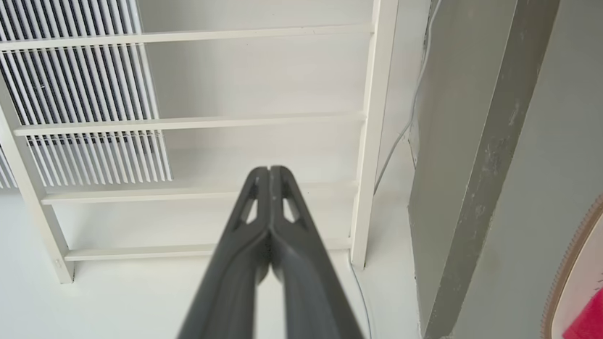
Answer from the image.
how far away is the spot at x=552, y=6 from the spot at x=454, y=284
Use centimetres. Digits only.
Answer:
62.8
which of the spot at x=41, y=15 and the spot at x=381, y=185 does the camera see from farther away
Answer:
spot at x=381, y=185
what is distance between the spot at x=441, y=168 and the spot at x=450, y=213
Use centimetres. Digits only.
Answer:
10.7
